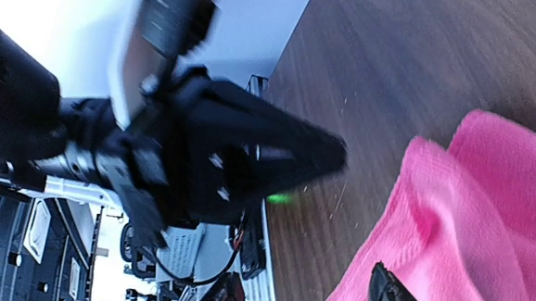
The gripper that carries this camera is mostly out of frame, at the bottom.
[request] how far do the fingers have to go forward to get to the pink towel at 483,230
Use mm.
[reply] 17 mm.
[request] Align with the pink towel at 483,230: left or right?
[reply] Right.
